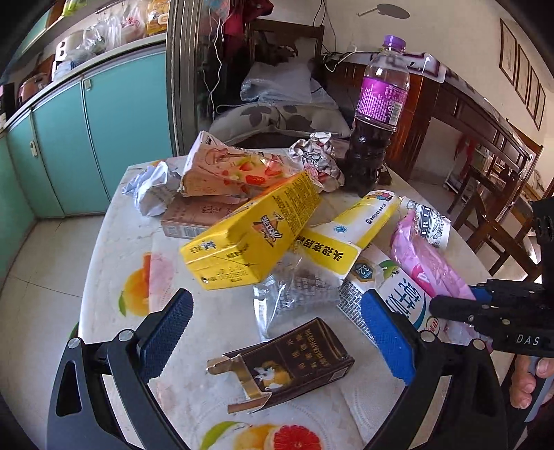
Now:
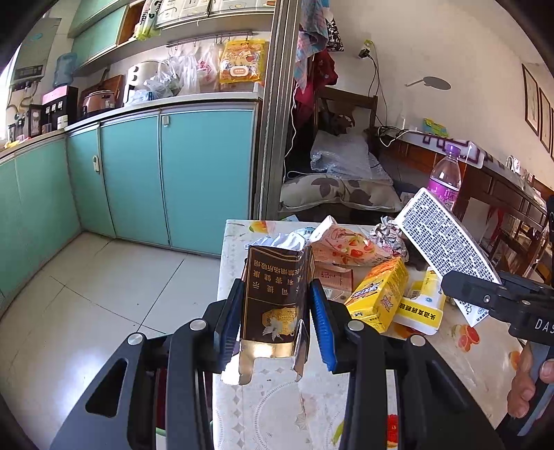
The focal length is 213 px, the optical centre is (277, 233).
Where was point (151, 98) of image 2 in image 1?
[73, 66]
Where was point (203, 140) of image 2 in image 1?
[124, 93]
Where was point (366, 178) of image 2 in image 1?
[305, 102]
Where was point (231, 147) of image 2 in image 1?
[152, 93]
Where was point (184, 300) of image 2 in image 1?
hidden
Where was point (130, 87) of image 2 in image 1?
[57, 63]
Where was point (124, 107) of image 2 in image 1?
[51, 84]
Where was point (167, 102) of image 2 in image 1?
[87, 66]
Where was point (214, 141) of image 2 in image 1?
[135, 91]
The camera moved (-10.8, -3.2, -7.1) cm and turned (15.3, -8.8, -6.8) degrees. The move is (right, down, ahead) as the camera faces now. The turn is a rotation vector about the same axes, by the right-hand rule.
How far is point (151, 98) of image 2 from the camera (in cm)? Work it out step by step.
Match in image 1: (73, 66)
Lens distortion: too large to triangulate
Estimated depth ≈ 64.7 cm
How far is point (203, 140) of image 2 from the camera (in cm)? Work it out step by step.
Match in image 1: (124, 93)
Lens distortion: too large to triangulate
Estimated depth ≈ 73.7 cm
